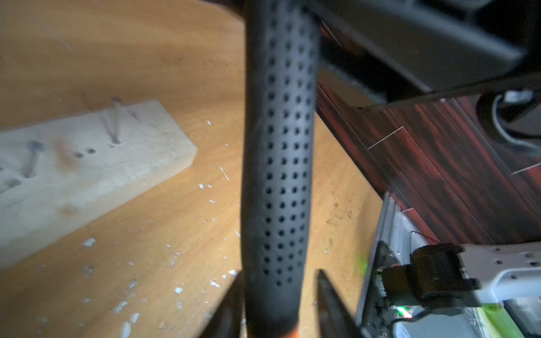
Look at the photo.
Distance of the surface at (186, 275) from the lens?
around 204 mm
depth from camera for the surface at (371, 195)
around 545 mm
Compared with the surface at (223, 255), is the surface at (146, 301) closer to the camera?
yes
